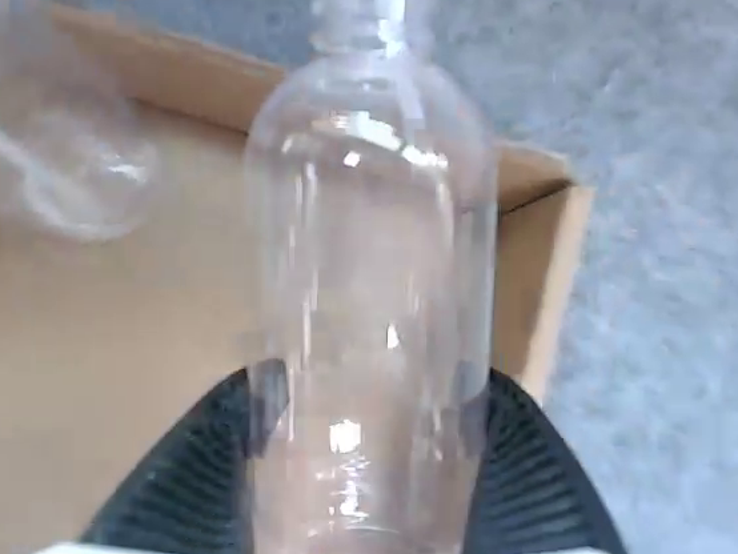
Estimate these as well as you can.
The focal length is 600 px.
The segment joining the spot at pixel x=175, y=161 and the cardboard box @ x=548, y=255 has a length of 4 inches.
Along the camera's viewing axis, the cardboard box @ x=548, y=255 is 6 inches out.
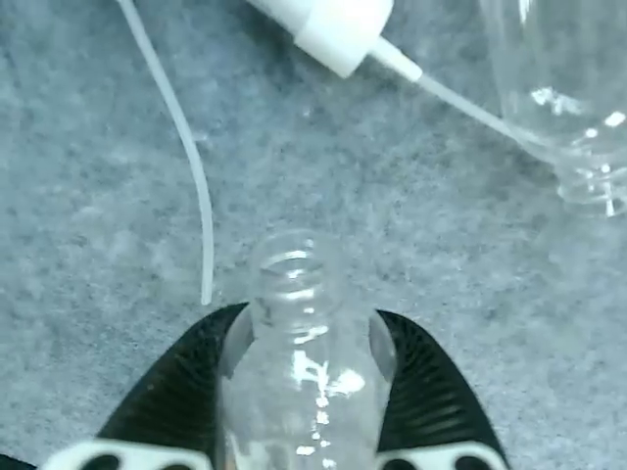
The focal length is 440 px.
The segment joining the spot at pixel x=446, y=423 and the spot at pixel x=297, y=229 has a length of 3 inches.
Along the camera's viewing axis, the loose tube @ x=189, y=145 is 6 inches out.
